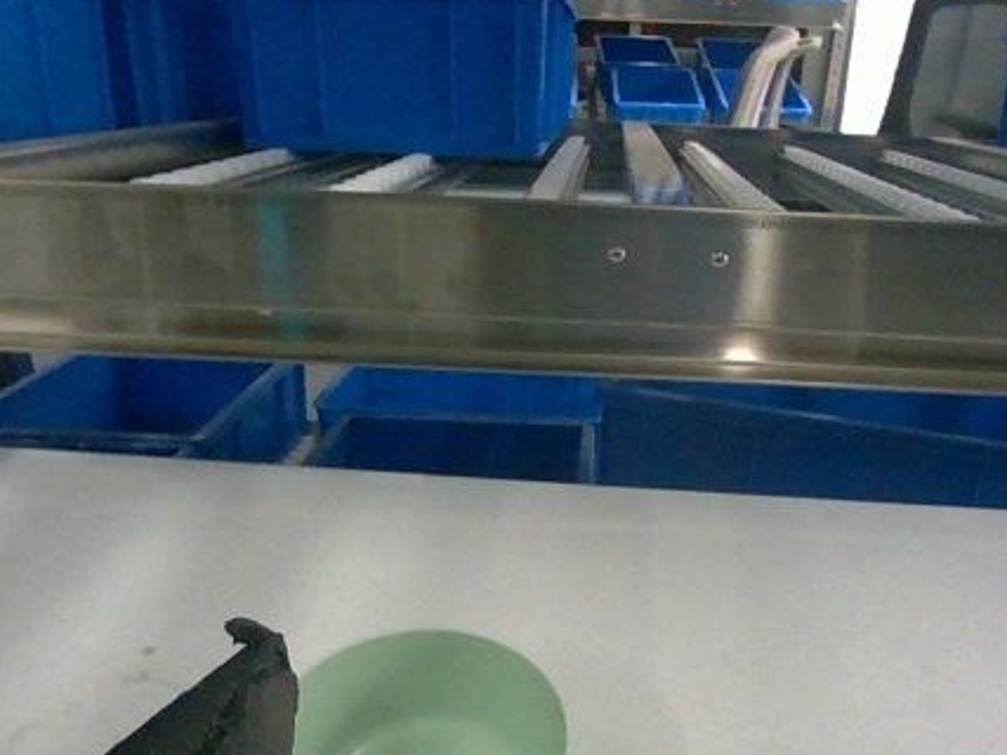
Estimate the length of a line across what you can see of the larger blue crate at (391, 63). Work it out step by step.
True span ≈ 35.6 cm
Edges: (236, 58), (573, 70)
Apparent span = √((573 - 236)² + (70 - 58)²) = 337 px
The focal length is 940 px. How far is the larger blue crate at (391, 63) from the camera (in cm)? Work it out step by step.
Distance = focal length · true span / apparent span = 940 · 35.6 / 337 = 99.3 cm
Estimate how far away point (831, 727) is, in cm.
43.9
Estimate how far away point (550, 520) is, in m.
0.57
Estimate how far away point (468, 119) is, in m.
0.98
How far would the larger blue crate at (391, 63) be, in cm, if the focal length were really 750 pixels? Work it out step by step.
Distance = focal length · true span / apparent span = 750 · 35.6 / 337 = 79.2 cm
